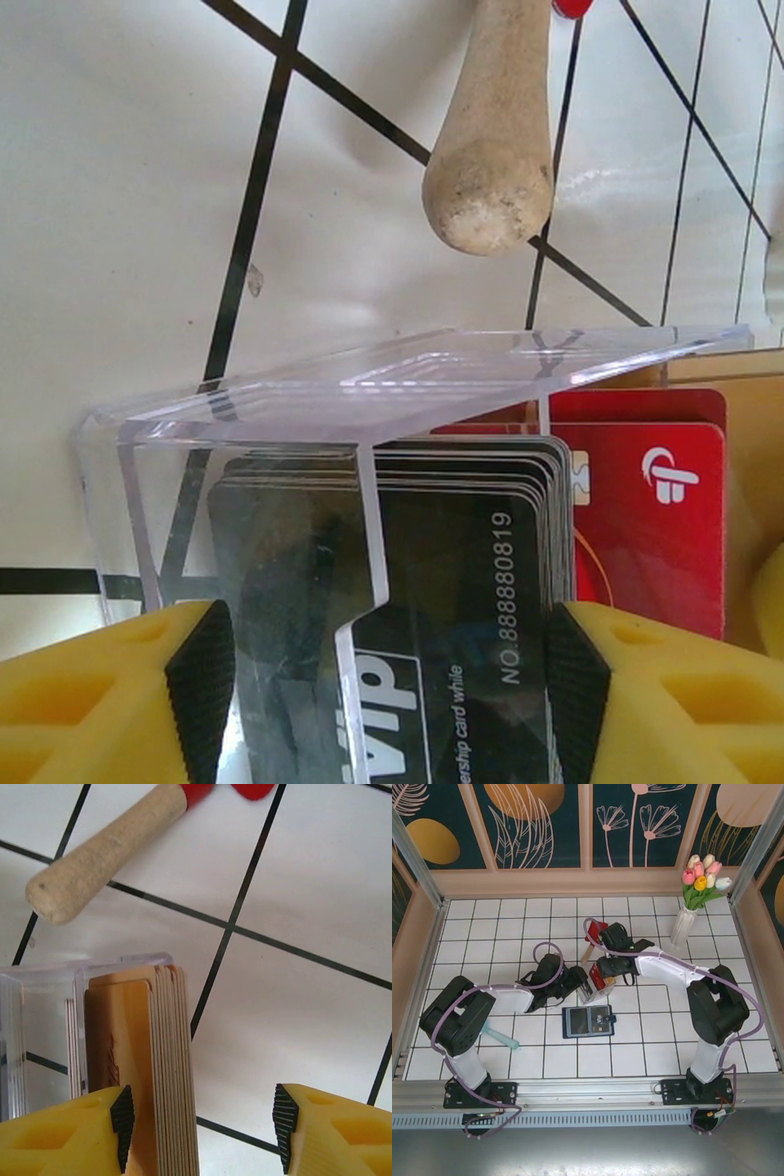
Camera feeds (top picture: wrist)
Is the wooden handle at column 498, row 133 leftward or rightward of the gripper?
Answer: right
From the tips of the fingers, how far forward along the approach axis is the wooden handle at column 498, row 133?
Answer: 4.5 cm
